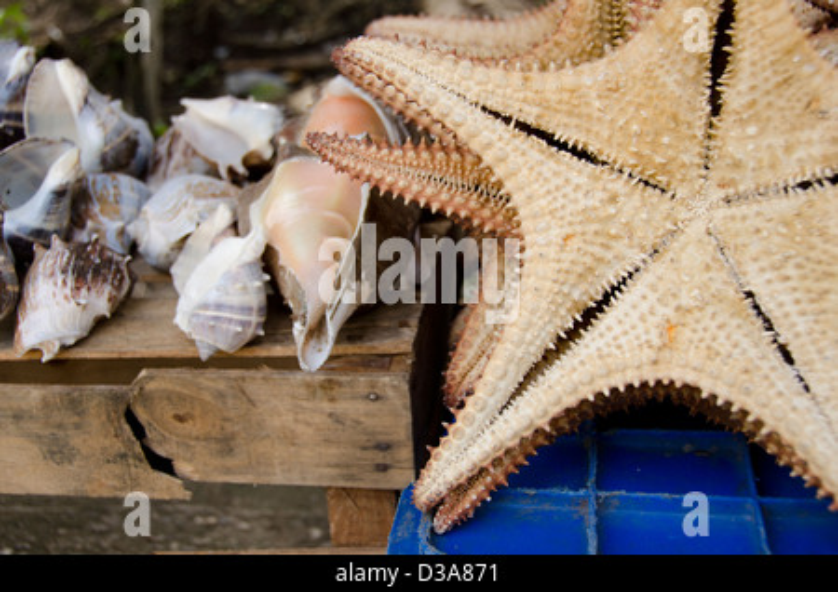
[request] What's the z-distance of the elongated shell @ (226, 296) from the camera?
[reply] roughly 85.1 cm
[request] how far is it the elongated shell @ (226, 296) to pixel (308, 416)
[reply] roughly 10.0 cm
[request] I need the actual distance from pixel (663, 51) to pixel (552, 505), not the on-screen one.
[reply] roughly 29.4 cm
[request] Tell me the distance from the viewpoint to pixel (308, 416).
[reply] roughly 85.0 cm
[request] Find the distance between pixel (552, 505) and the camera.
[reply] roughly 79.2 cm
